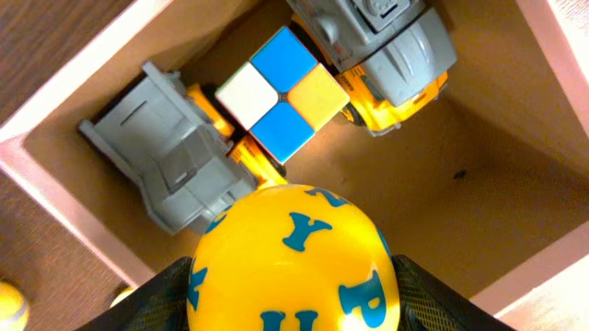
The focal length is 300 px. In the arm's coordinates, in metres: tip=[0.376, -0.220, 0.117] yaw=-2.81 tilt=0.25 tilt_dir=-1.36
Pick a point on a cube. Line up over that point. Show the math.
Cube: pixel (281, 131)
Where the gripper would land: (292, 271)
Gap right in the image: about -0.005 m
Gap up in the image: about 0.039 m
Image right, in the arm's axes = (cos(yaw), sin(yaw)) = (cos(-2.81), sin(-2.81)) = (-0.946, -0.326)
Image up, in the arm's axes = (-sin(yaw), cos(yaw)) = (0.326, -0.946)
Move = gap right * image right + gap up * image up = -0.005 * (-0.946, -0.326) + 0.039 * (0.326, -0.946) = (0.017, -0.035) m
Target = tip + move = (0.376, -0.220) + (0.017, -0.035) = (0.393, -0.255) m
Length of the move = sqrt(0.017^2 + (-0.035)^2) = 0.039 m
Lined up before moving (within 0.02 m)? 0.039 >= 0.02, so no
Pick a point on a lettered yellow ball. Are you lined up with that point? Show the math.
Lettered yellow ball: pixel (293, 272)
Where the gripper would land: (292, 271)
Gap right in the image: about 0.000 m
Gap up in the image: about 0.013 m
Image right, in the arm's axes = (cos(yaw), sin(yaw)) = (cos(-2.81), sin(-2.81)) = (-0.946, -0.326)
Image up, in the arm's axes = (-sin(yaw), cos(yaw)) = (0.326, -0.946)
Move = gap right * image right + gap up * image up = 0.000 * (-0.946, -0.326) + 0.013 * (0.326, -0.946) = (0.004, -0.012) m
Target = tip + move = (0.376, -0.220) + (0.004, -0.012) = (0.380, -0.232) m
Length of the move = sqrt(0.004^2 + (-0.012)^2) = 0.013 m
Lined up (within 0.02 m)? 0.013 < 0.02, so yes
